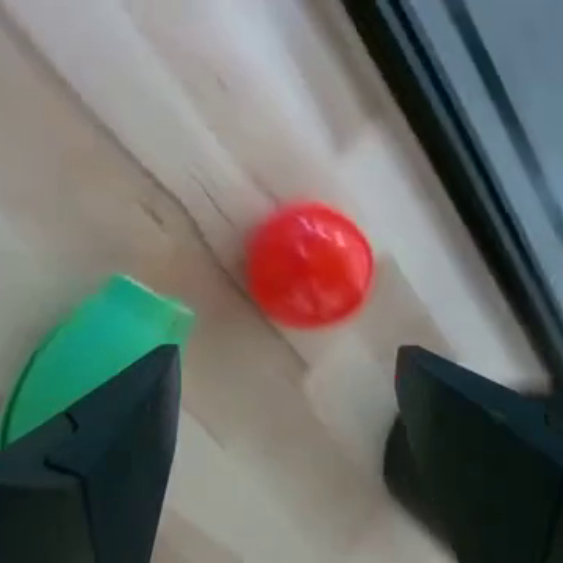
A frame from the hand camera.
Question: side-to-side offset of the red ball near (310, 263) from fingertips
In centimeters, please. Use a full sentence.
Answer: Measured sideways from the fingers, the position of the red ball near (310, 263) is 1 cm to the right.

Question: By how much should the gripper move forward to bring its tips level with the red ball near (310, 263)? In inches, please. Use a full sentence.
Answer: In the pointing direction, the distance still to close between the jaws and the red ball near (310, 263) is 4 in.

